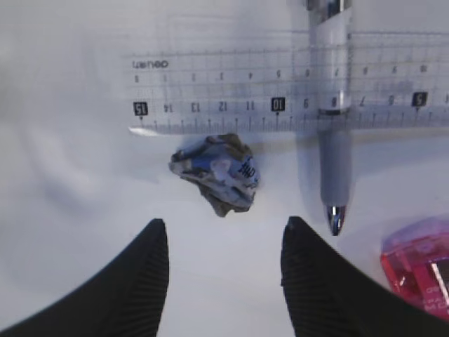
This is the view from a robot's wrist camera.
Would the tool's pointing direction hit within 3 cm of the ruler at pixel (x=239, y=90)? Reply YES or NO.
NO
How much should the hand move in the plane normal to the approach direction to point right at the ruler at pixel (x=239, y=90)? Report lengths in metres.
right: 0.007 m, up: 0.042 m
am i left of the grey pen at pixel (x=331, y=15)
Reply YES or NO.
YES
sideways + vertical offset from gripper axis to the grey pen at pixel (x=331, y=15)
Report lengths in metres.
right: 0.038 m, up: 0.068 m
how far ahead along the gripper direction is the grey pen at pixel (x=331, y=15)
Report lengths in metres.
0.026 m
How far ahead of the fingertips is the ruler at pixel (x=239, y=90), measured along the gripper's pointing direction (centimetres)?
2.8 cm
